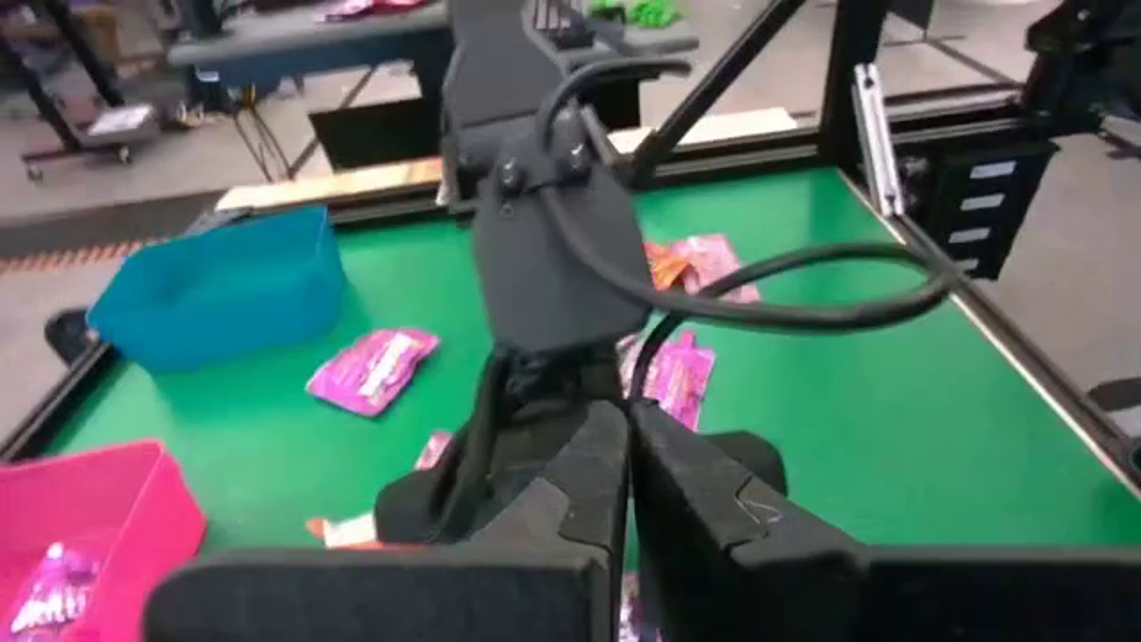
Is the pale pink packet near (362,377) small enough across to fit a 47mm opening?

no

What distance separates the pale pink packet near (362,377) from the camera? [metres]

approximately 0.444m

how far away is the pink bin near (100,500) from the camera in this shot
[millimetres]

approximately 356mm

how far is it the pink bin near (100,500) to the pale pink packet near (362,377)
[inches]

approximately 6.8in

